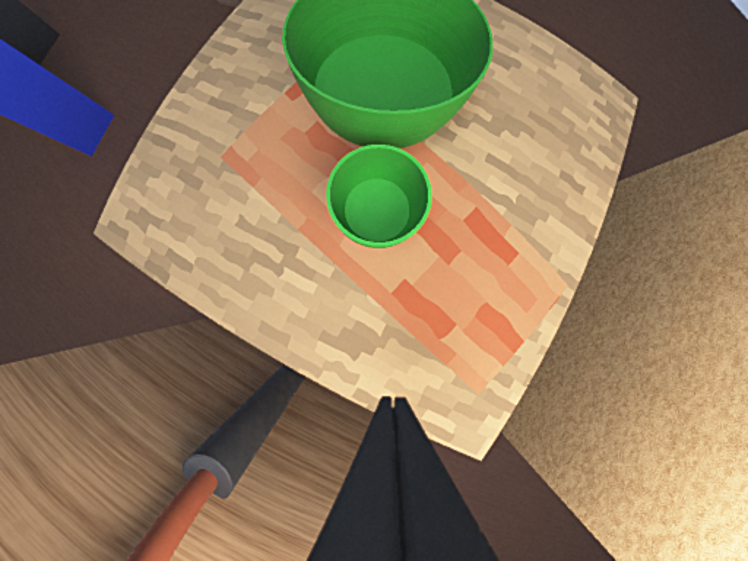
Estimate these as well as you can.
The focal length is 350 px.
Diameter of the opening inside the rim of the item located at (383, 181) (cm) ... 11.1
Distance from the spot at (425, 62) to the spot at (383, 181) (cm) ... 21.9
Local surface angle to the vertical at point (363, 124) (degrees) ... 4
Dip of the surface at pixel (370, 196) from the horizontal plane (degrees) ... 0
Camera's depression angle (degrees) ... 89
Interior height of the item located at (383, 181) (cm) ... 8.9
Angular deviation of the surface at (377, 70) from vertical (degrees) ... 90
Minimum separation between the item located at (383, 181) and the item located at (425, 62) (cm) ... 1.6
